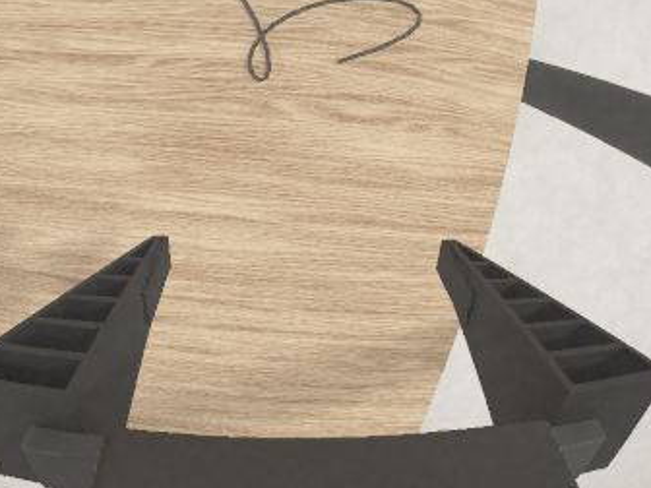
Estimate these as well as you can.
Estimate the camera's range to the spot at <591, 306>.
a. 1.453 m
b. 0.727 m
a.
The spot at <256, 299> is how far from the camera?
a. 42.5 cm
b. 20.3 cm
a.
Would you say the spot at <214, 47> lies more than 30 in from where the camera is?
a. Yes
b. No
b.
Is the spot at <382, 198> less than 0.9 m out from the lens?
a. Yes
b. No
a.
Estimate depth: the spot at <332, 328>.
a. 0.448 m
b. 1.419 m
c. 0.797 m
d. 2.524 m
a.
